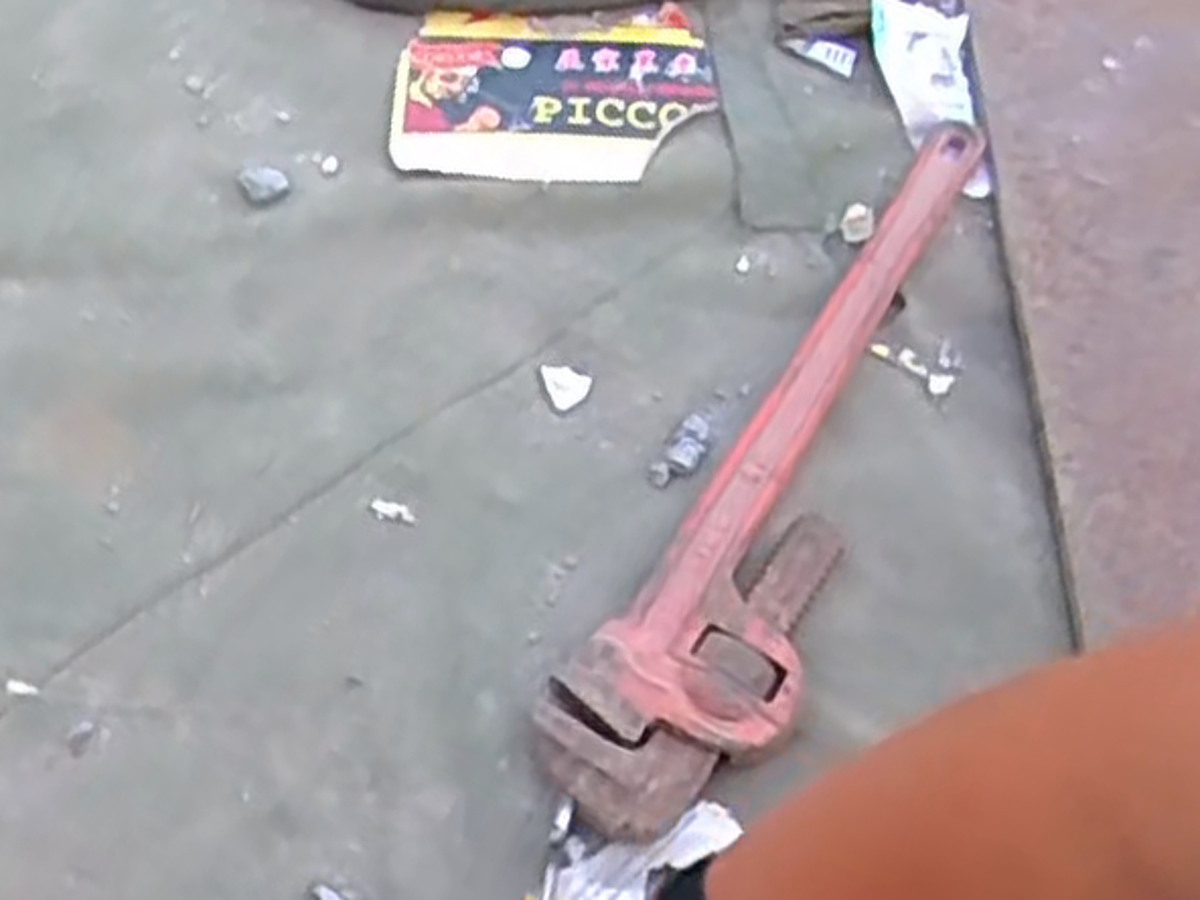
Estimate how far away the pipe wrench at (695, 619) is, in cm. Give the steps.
Edge pixels: (981, 146), (544, 770)
Physical size across the line of sight ≈ 34.3 cm
Size in the image = √((981 − 544)² + (770 − 146)²) = 762 px
Focal length ≈ 1440 px
Distance = focal length × physical size / size in the image = 1440 × 34.3 / 762 = 64.8 cm
